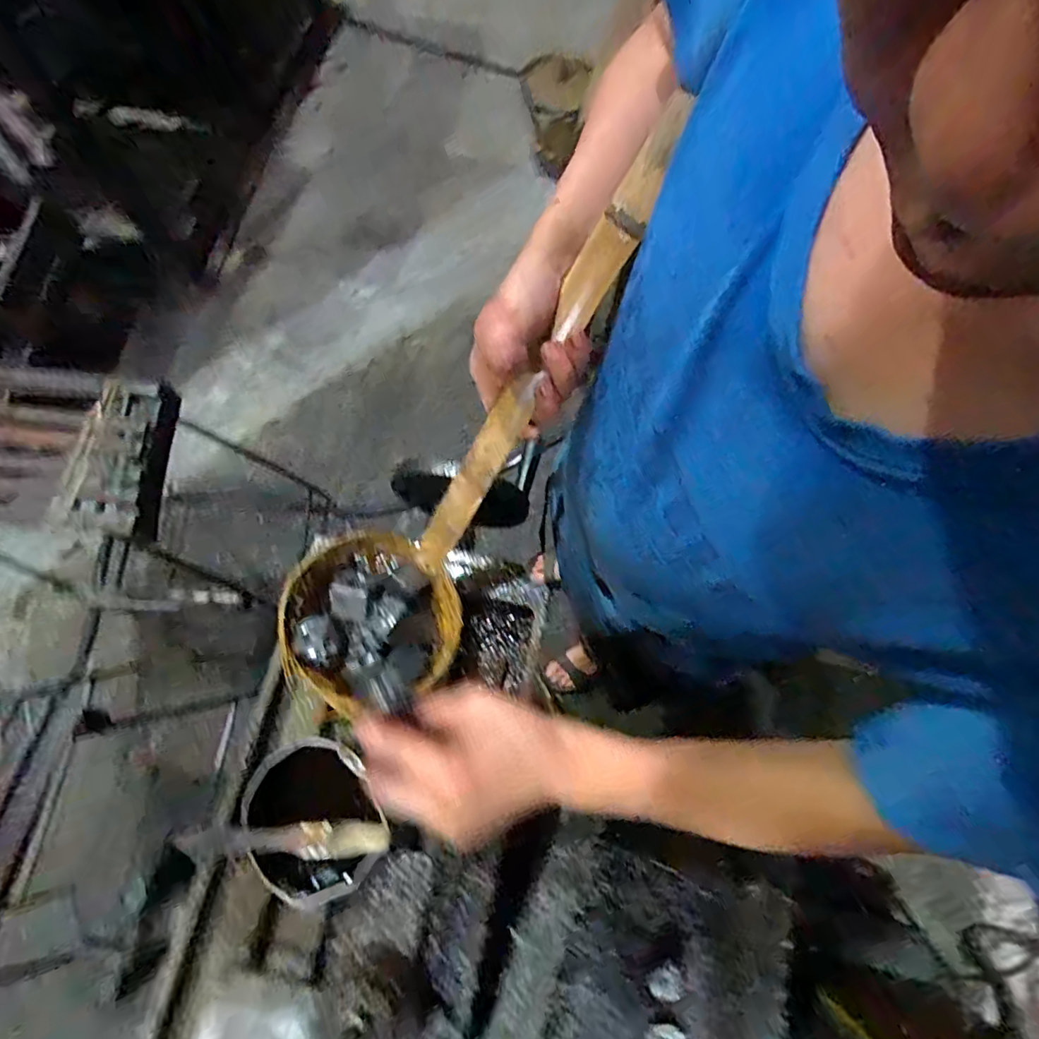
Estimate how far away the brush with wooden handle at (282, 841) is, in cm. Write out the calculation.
Endpoints: (174, 846), (392, 838)
True span ~ 16.1 cm
Apparent span = sqrt((392 - 174)**2 + (846 - 838)**2) = 218 px
Focal length ~ 540 px
Depth = focal length * true span / apparent span = 540 * 16.1 / 218 = 39.9 cm
